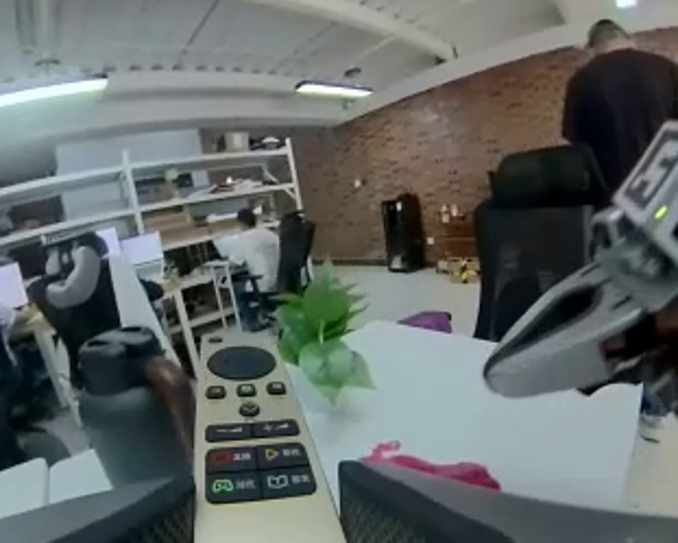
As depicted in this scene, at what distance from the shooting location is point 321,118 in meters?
4.812

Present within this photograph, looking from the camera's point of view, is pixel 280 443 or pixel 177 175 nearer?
pixel 280 443

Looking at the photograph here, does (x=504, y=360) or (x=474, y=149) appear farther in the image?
(x=474, y=149)

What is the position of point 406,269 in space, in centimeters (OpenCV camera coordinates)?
(95.1, -3.5, 470.0)

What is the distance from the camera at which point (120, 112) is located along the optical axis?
113.12 inches

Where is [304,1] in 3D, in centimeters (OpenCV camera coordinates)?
(-16.8, -210.5, 219.3)

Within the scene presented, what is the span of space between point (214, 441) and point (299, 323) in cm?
38.2

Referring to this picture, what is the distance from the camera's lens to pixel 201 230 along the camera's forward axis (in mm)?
3048

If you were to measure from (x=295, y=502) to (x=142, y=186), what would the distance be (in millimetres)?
3582

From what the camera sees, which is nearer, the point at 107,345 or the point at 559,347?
the point at 559,347

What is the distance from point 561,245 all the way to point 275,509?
44.34 inches

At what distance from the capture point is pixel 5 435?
1.555ft

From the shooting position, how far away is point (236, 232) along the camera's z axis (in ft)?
10.302

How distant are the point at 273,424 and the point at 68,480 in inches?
19.37

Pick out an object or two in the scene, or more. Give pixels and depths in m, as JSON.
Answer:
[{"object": "remote", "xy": [256, 469], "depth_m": 0.098}]

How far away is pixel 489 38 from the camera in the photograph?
3585 millimetres

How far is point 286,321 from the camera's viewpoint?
49.3 centimetres

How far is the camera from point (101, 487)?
319mm
